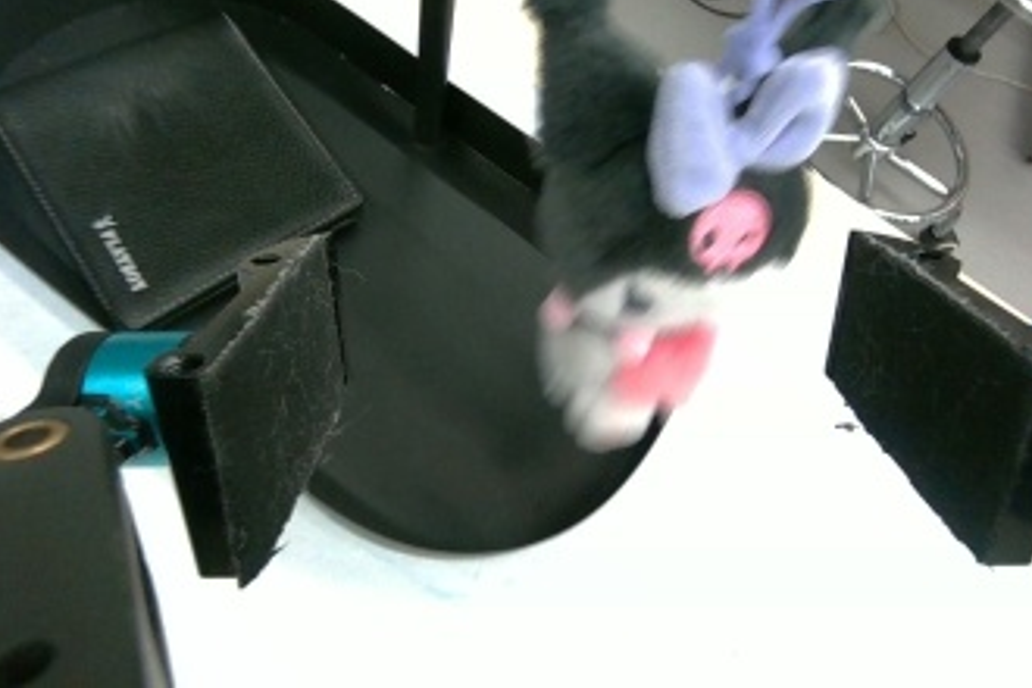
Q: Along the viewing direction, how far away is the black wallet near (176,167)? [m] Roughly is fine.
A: roughly 0.25m
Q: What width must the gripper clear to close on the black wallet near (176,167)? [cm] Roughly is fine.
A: roughly 10cm
